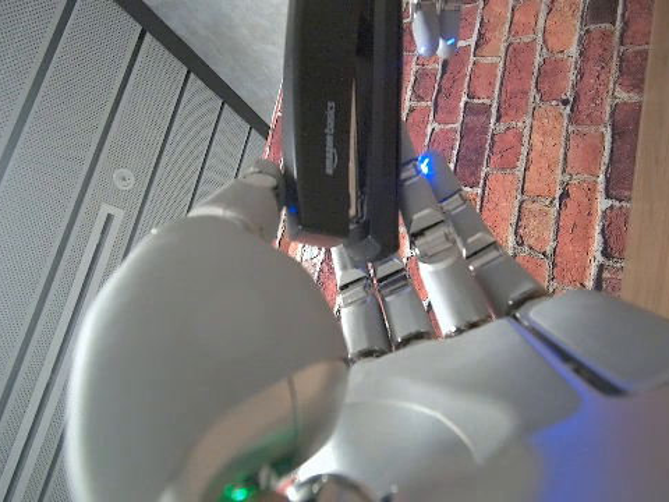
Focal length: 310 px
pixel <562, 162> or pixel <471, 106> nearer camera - pixel <562, 162>
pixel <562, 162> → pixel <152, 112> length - 142.6 cm
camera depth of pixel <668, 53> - 46.2 cm
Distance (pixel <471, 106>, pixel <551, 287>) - 39.9 cm
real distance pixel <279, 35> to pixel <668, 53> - 110.6 cm
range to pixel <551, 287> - 53.8 cm
